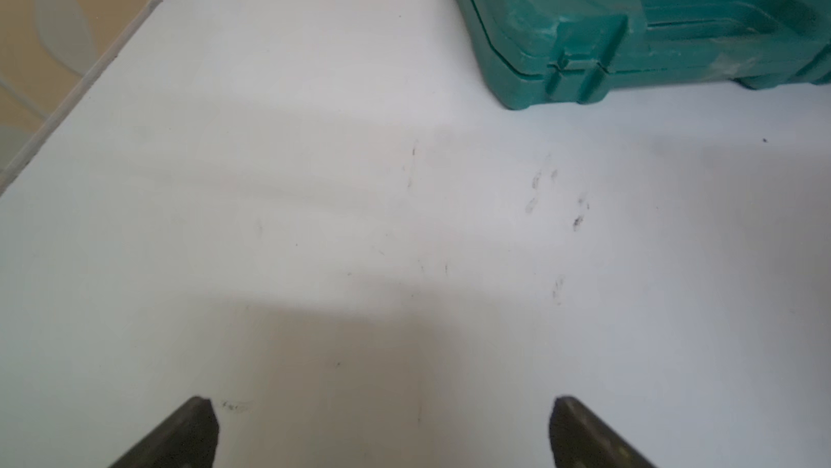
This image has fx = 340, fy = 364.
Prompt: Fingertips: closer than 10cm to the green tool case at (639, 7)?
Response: No

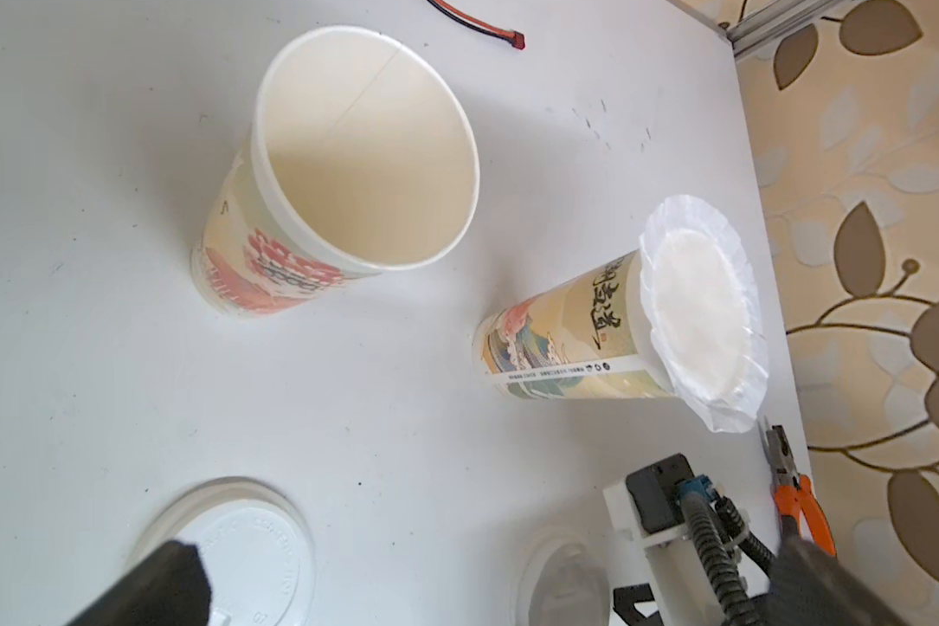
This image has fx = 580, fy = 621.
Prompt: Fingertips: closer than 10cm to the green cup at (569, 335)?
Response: No

